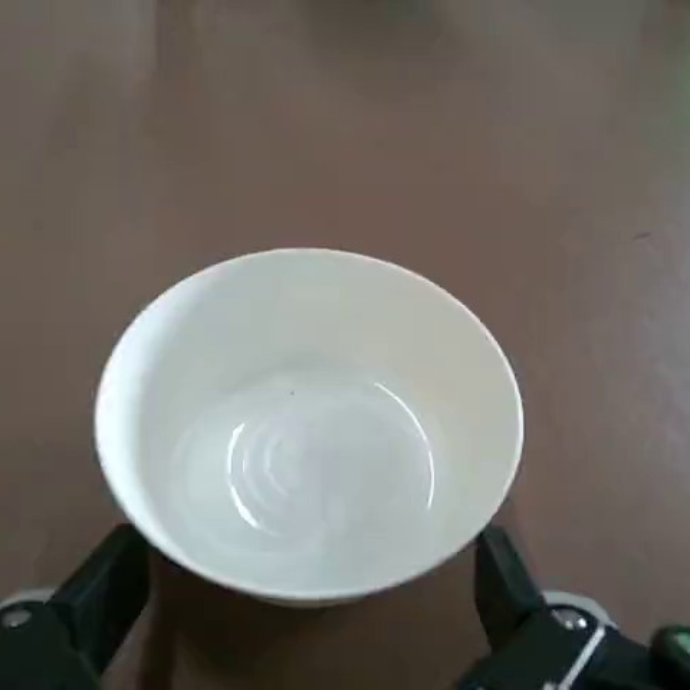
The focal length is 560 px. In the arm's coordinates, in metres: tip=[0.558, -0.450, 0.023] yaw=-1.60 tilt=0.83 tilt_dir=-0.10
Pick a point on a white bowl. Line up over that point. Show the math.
White bowl: at (311, 427)
Going straight down, the gripper lands at: (314, 554)
Offset right in the picture ≈ -0.002 m
Offset up in the picture ≈ 0.043 m
Picture right, in the arm's axes = (cos(yaw), sin(yaw)) = (cos(-1.60), sin(-1.60)) = (-0.029, -1.000)
Picture up, in the arm's axes = (-sin(yaw), cos(yaw)) = (1.000, -0.029)
Move = offset right × picture right + offset up × picture up = -0.002 × (-0.029, -1.000) + 0.043 × (1.000, -0.029) = (0.043, 0.001) m
Target = tip + move = (0.558, -0.450) + (0.043, 0.001) = (0.601, -0.449) m
Length of the move = √(0.043² + 0.001²) = 0.043 m
Lined up before moving (within 0.02 m)? 0.043 ≥ 0.02, so no
